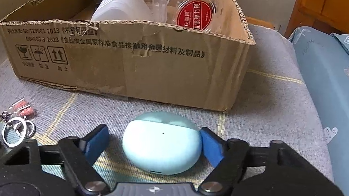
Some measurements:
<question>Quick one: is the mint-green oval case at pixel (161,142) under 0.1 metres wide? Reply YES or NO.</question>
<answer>YES</answer>
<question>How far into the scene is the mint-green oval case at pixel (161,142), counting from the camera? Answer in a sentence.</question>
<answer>The estimated depth of the mint-green oval case at pixel (161,142) from the camera is 0.123 metres.</answer>
